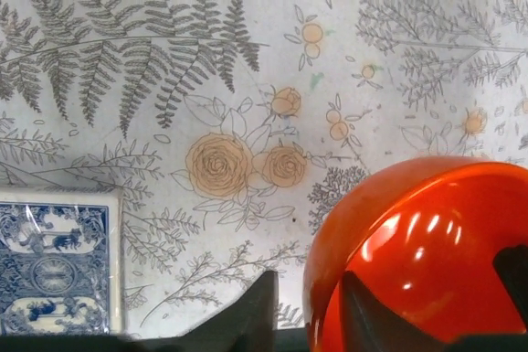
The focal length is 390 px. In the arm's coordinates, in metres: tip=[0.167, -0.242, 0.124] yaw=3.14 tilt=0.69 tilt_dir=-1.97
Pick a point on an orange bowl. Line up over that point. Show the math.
Orange bowl: at (417, 230)
Going straight down, the gripper lands at: (310, 273)
Offset right in the image ≈ 0.056 m
Offset up in the image ≈ 0.008 m
Image right, in the arm's axes = (cos(yaw), sin(yaw)) = (cos(3.14), sin(3.14)) = (-1.000, 0.002)
Image up, in the arm's axes = (-sin(yaw), cos(yaw)) = (-0.002, -1.000)
Move = offset right × image right + offset up × image up = 0.056 × (-1.000, 0.002) + 0.008 × (-0.002, -1.000) = (-0.056, -0.008) m
Target = tip + move = (0.167, -0.242) + (-0.056, -0.008) = (0.111, -0.250) m
Length of the move = √((-0.056)² + (-0.008)²) = 0.057 m
Lined up already (within 0.02 m)? 0.057 ≥ 0.02, so no
